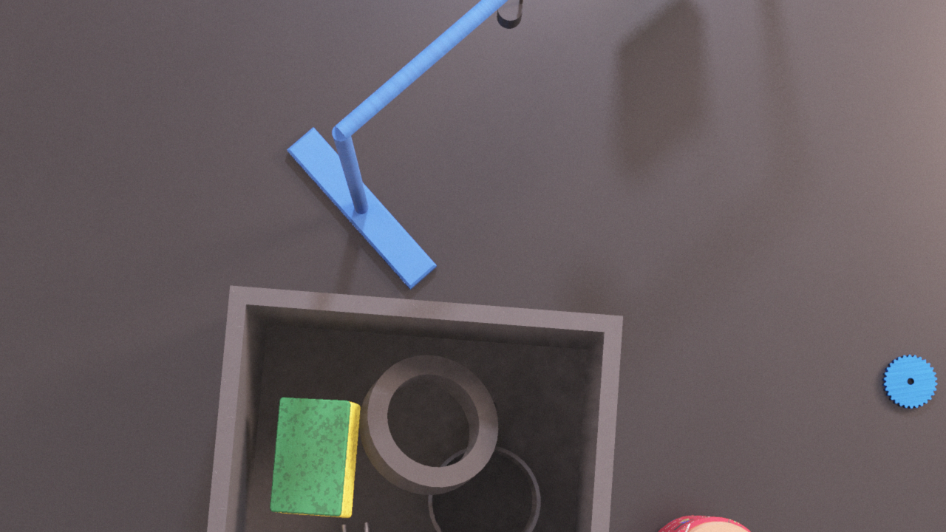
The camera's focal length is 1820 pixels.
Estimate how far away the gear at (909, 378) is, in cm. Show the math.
Actual size ≈ 4.5 cm
Endpoints: (909, 355), (909, 408)
Size in the image = 408 − 355 = 53 px
Distance = focal length × actual size / size in the image = 1820 × 4.5 / 53 = 154.5 cm
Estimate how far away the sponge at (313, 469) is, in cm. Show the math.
Actual size ≈ 8.9 cm
Endpoints: (310, 514), (320, 399)
Size in the image = √((320 − 310)² + (514 − 399)²) = 115 px
Distance = focal length × actual size / size in the image = 1820 × 8.9 / 115 = 140.9 cm
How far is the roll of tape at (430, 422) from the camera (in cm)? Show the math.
Actual size ≈ 11.2 cm
Endpoints: (380, 473), (477, 376)
Size in the image = √((477 − 380)² + (473 − 376)²) = 137 px
Distance = focal length × actual size / size in the image = 1820 × 11.2 / 137 = 148.8 cm
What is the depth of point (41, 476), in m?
1.530
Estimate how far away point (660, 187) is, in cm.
157.1
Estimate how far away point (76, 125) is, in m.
1.569
